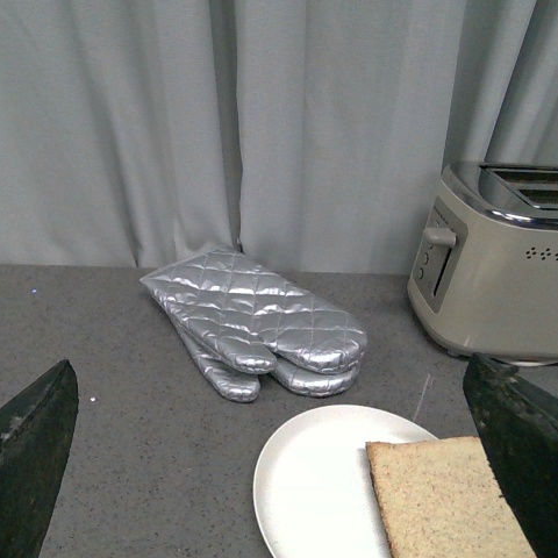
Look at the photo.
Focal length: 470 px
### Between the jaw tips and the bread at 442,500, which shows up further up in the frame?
The jaw tips are further up in the frame.

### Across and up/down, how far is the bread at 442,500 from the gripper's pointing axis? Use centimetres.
The gripper should go 16.5cm to the right and 26.3cm down.

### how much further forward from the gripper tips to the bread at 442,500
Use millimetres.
Looks like 152mm.

